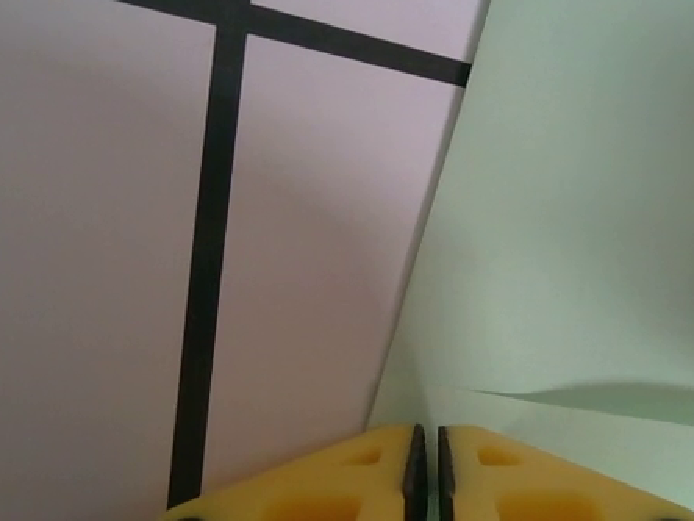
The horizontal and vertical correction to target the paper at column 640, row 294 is 40 mm right and 8 mm up.
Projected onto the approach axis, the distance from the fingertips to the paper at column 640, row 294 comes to 31 mm.
